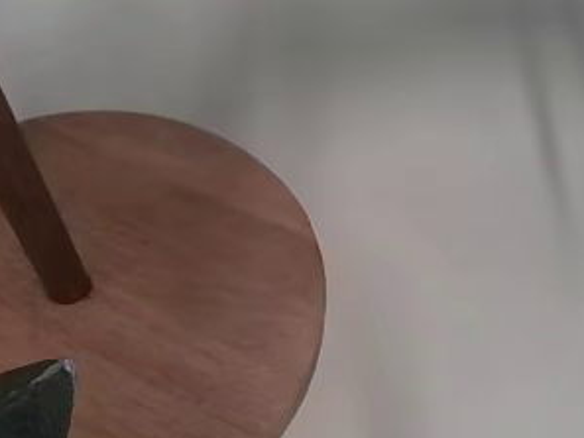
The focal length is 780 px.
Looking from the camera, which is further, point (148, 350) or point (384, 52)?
point (384, 52)

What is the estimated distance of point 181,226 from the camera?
229 millimetres

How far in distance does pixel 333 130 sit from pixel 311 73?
0.096ft

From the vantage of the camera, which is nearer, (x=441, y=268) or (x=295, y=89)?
(x=441, y=268)

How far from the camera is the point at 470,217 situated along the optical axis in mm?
243

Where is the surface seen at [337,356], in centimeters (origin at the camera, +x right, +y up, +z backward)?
(1.2, -3.8, -21.2)

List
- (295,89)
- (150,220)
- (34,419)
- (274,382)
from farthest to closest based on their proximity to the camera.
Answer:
(295,89) > (150,220) > (274,382) > (34,419)

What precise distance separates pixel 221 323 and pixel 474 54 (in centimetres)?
14.9

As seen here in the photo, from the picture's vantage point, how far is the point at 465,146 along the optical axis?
262mm

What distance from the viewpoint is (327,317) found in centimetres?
22.0

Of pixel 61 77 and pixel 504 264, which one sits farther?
pixel 61 77

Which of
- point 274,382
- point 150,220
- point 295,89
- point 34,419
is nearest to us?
point 34,419

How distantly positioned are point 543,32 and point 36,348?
21.5 cm

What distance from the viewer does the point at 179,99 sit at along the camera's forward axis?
27.6cm

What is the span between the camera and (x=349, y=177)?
0.253m

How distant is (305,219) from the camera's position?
23.1cm

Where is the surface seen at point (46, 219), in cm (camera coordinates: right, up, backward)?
(-5.9, 0.0, -18.7)

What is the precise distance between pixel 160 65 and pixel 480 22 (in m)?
0.121

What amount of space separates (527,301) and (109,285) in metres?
0.119

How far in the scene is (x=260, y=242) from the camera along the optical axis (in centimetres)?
22.5

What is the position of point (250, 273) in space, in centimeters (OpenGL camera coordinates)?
(-1.2, -1.6, -21.8)

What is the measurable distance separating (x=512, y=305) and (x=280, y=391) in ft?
0.244

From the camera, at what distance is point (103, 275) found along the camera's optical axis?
217 mm
